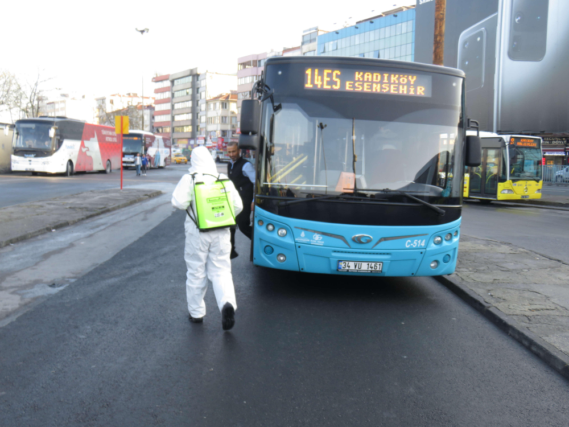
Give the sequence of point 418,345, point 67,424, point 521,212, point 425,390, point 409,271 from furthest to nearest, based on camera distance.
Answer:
point 521,212, point 409,271, point 418,345, point 425,390, point 67,424

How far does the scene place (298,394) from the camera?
3.41 meters

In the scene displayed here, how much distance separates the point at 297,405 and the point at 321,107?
3.55m

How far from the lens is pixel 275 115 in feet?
19.4

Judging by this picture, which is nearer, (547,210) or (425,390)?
(425,390)

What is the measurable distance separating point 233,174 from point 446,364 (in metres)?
4.49

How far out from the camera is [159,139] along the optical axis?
2140 inches

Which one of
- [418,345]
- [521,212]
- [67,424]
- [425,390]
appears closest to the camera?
[67,424]

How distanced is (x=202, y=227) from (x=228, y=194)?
0.42 m

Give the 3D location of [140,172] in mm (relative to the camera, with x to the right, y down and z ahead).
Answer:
(-11149, -3201, 41000)

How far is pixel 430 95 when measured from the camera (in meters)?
5.95

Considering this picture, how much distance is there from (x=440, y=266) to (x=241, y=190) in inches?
122

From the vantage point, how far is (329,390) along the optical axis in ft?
11.5

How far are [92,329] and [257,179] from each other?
240 centimetres

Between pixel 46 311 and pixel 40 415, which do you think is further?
pixel 46 311

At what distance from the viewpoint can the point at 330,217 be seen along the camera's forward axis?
5.68 meters

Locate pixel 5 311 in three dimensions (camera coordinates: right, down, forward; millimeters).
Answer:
(-2751, 964, 5219)

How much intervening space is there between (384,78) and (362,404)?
3865 mm

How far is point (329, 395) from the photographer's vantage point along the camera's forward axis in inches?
135

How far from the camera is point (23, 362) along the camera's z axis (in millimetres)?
3844

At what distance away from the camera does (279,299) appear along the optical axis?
5.83 metres

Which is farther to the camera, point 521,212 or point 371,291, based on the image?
point 521,212

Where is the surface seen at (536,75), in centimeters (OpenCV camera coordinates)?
(1828, -1000, 3828)
